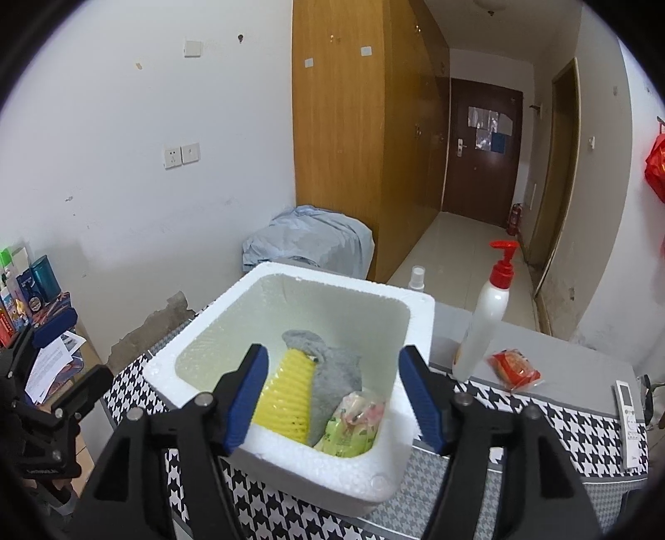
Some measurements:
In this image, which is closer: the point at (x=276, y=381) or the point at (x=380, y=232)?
The point at (x=276, y=381).
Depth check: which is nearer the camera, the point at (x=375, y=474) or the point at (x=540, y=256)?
The point at (x=375, y=474).
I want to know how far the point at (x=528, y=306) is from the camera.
5.2 feet.
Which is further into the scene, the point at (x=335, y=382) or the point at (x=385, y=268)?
The point at (x=385, y=268).
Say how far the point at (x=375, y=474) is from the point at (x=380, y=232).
4.7 feet.
